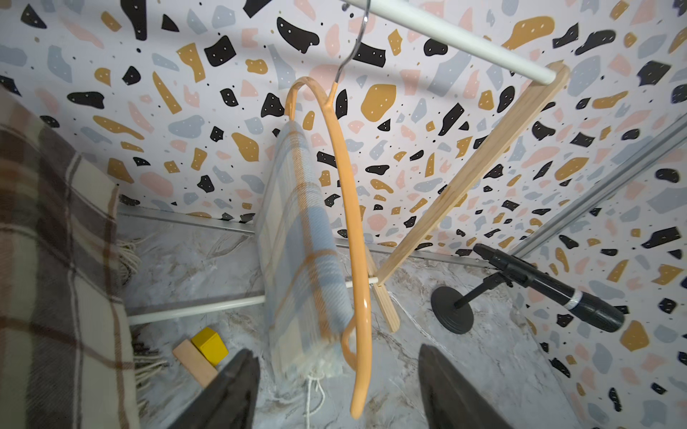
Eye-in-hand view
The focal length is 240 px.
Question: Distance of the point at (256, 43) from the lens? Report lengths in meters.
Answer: Somewhere near 0.338 meters.

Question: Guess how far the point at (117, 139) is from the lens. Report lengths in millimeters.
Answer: The depth is 414 millimeters.

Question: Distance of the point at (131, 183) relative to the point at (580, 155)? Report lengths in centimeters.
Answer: Just about 94.9 centimeters.

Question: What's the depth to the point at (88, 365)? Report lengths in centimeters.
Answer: Around 23.7 centimeters.

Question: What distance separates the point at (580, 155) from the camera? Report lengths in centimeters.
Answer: Roughly 53.0 centimeters from the viewpoint.

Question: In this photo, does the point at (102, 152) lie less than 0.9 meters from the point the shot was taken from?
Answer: Yes.

